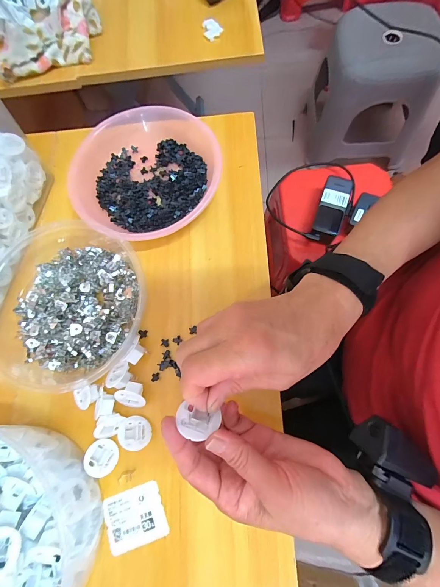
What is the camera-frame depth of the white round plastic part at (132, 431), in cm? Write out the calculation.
Edge pixels: (134, 415), (134, 451)
Actual span parallel to the image plane ≈ 3.7 cm
Span in pixels = 451 - 415 = 36 px
Focal length ≈ 280 px
Distance from the camera = focal length · actual span / span in pixels = 280 · 3.7 / 36 = 28.8 cm
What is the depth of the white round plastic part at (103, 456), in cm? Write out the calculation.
Edge pixels: (101, 438), (101, 478)
Actual span parallel to the image plane ≈ 4.0 cm
Span in pixels = 478 - 438 = 40 px
Distance from the camera = focal length · actual span / span in pixels = 280 · 4.0 / 40 = 28.0 cm
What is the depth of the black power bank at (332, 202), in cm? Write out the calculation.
Edge pixels: (342, 177), (325, 235)
Actual span parallel to the image plane ≈ 12.2 cm
Span in pixels = √((342 - 325)² + (235 - 177)²) = 60 px
Distance from the camera = focal length · actual span / span in pixels = 280 · 12.2 / 60 = 56.9 cm
